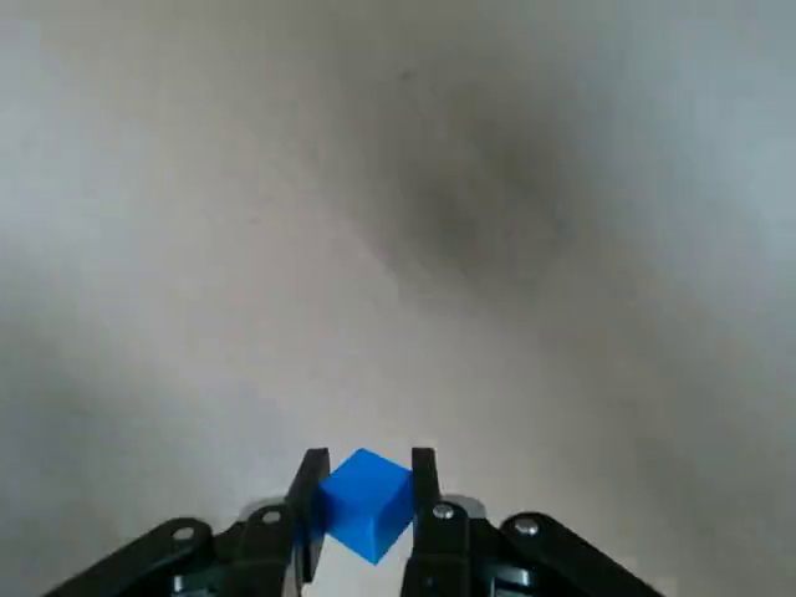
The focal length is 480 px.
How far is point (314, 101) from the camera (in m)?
0.23
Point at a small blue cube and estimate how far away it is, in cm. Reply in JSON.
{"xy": [368, 490], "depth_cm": 13.2}
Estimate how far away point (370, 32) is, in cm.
23.0
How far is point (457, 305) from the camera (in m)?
0.24
